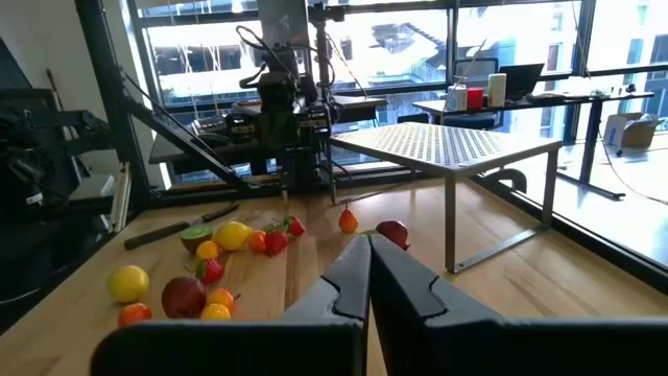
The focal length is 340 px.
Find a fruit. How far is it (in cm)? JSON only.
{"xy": [128, 278], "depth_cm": 40.1}
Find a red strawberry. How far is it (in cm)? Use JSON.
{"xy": [210, 272], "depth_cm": 43.4}
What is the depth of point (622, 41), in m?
3.654
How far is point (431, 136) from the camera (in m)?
0.562
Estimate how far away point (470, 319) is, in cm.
5.6
